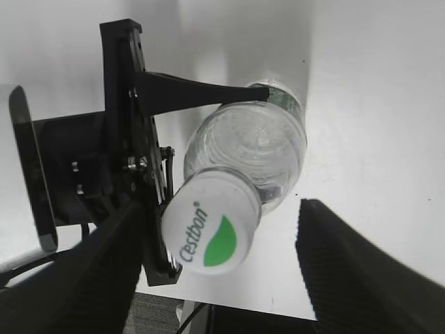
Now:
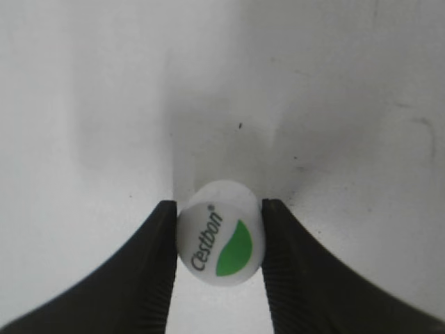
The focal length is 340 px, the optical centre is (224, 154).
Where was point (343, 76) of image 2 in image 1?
out of view
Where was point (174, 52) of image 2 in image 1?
out of view
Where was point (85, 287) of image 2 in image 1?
on the gripper
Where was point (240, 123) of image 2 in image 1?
out of view
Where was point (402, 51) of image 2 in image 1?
out of view
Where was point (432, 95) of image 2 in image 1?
out of view
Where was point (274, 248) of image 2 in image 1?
on the gripper
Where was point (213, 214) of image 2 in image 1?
moved
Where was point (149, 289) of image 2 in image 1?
on the gripper
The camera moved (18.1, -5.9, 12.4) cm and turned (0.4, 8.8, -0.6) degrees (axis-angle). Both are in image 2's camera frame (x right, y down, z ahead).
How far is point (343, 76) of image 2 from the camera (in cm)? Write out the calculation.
Match in image 1: out of view, so can't triangulate
Depth: about 10.9 cm
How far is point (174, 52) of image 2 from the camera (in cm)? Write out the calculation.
Match in image 1: out of view, so can't triangulate
Depth: about 11.3 cm
